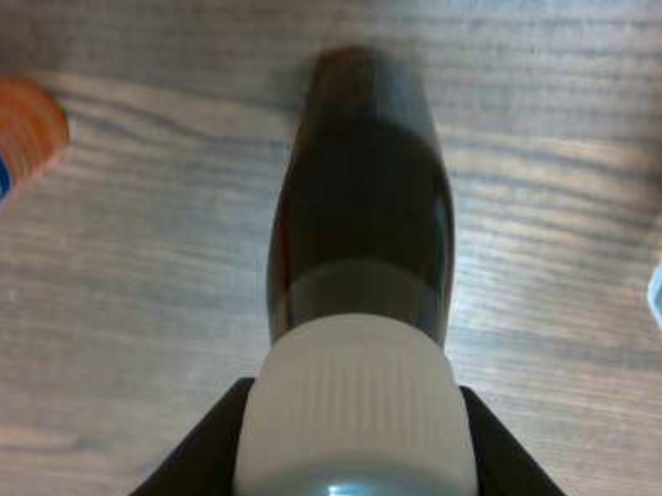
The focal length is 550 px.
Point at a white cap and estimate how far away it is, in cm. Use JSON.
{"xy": [355, 449], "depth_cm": 5.8}
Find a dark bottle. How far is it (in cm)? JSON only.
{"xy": [362, 242], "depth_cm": 9.0}
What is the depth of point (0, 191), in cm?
13.4
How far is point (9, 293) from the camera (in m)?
0.195
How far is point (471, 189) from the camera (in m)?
0.166
